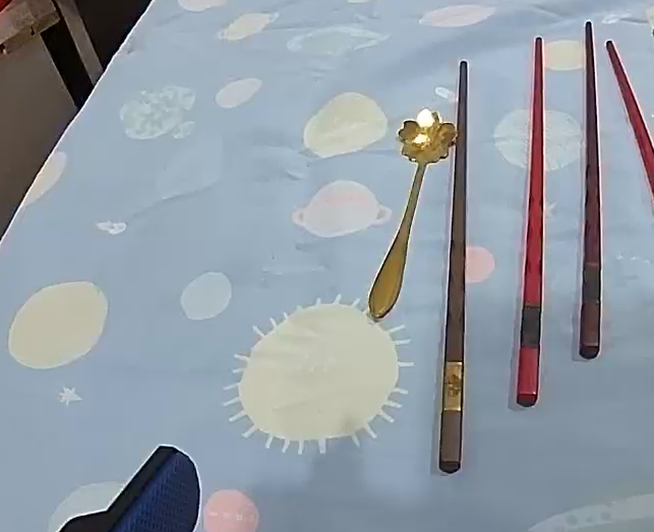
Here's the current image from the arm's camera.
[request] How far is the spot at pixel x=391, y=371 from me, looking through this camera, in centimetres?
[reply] I'd say 23.0 centimetres.
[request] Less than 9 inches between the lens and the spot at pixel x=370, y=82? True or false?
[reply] False
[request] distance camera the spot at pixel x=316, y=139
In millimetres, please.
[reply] The camera is 329 millimetres from the spot at pixel x=316, y=139.
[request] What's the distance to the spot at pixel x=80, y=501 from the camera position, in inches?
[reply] It's about 8.8 inches away.
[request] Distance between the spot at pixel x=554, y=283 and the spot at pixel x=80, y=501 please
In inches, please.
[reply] I'd say 8.3 inches.
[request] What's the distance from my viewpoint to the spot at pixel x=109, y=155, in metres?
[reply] The spot at pixel x=109, y=155 sits about 0.365 metres away.
